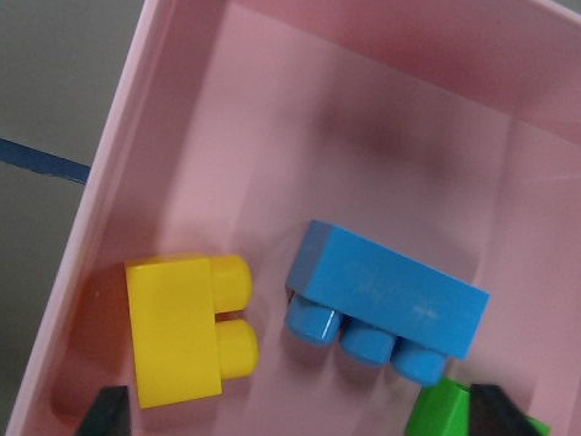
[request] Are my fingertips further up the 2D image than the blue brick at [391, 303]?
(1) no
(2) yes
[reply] (1)
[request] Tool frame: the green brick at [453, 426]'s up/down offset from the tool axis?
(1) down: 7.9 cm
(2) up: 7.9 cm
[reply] (1)
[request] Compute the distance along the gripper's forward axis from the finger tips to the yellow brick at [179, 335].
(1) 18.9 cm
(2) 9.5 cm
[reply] (2)
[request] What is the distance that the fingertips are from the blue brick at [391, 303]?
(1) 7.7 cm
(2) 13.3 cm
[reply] (2)
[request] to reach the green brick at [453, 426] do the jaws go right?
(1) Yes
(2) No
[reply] (1)
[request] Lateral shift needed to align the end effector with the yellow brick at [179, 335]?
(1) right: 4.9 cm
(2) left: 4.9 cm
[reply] (2)
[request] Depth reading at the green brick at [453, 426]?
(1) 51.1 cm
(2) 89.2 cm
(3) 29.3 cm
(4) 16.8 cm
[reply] (3)
